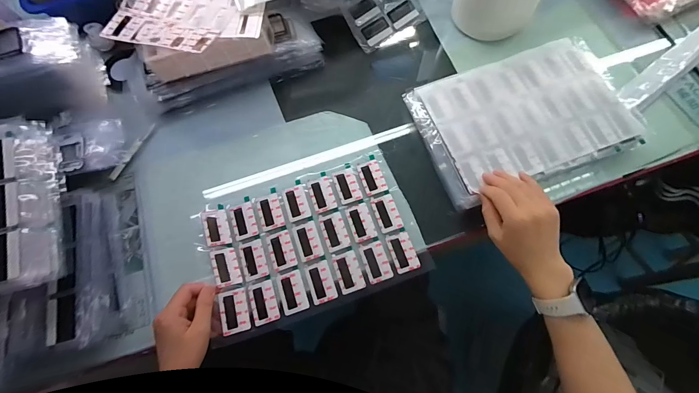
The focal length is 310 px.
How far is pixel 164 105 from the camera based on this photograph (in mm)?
526

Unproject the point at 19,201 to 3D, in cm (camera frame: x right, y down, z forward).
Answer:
(-38.7, 0.6, 36.9)

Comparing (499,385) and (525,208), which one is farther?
(499,385)

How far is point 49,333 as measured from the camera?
38.3 centimetres

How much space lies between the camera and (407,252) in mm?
451

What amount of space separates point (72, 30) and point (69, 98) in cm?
9.9

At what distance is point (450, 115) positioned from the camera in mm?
485

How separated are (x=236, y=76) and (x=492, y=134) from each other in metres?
0.427

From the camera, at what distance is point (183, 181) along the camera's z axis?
1.720ft

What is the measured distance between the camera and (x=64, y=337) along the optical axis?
387mm

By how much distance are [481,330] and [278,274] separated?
0.595 m

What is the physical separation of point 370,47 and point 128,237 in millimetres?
506

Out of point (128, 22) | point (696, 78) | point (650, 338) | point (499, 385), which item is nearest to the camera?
point (128, 22)

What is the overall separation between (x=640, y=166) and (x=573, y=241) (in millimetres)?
330

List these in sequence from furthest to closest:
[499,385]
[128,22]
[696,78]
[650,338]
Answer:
[650,338] → [499,385] → [696,78] → [128,22]

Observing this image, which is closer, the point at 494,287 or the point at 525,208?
the point at 525,208

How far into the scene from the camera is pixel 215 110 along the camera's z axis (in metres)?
0.555

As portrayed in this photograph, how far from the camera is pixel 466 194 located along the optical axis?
17.79 inches

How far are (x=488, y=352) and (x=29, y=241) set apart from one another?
87.8cm

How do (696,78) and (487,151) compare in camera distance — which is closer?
(487,151)

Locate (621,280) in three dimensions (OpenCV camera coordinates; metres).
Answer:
(0.985, 0.305, 1.140)

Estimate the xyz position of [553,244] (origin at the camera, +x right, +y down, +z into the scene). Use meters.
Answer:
(0.249, 0.058, 0.385)

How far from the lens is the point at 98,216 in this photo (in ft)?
1.477
